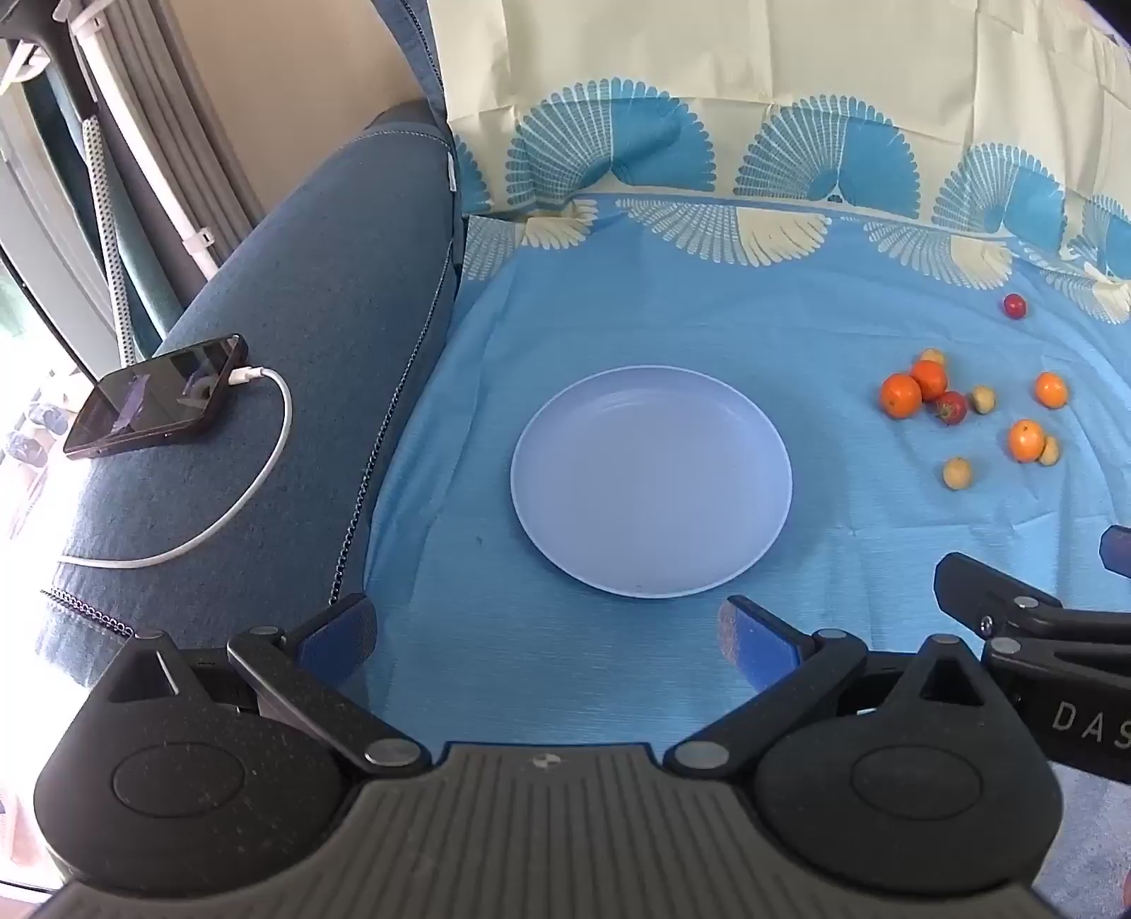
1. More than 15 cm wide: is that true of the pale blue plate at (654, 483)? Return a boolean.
True
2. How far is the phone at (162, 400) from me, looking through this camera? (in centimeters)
It's 25.1 cm away.
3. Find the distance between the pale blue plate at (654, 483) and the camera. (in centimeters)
The depth is 36.4 cm.
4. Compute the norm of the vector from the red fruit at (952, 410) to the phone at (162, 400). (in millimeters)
Close to 578 mm.
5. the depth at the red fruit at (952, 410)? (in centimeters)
The camera is 34.5 cm from the red fruit at (952, 410).
